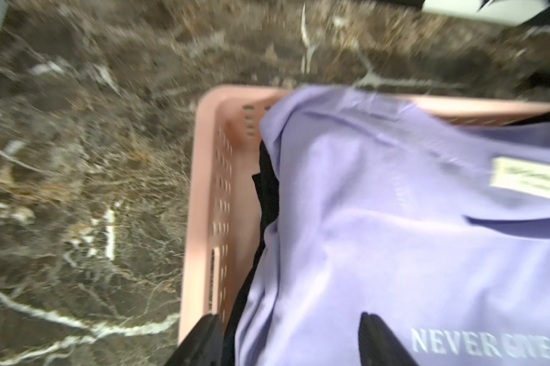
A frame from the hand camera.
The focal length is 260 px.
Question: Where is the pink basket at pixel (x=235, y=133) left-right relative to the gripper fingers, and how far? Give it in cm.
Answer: For the pink basket: 4 cm to the left.

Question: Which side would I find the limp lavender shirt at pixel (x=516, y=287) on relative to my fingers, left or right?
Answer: Easy: right.

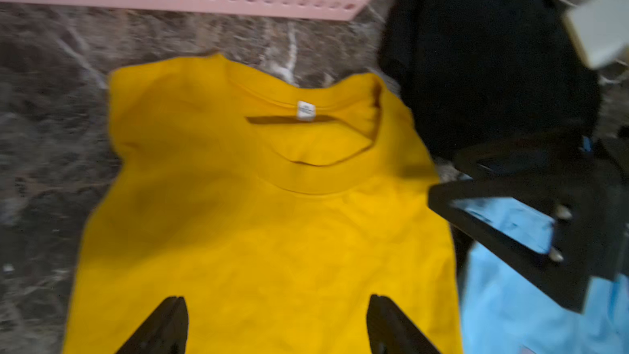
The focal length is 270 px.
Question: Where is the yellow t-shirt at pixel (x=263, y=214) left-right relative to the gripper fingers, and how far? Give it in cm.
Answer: For the yellow t-shirt: 1 cm to the left.

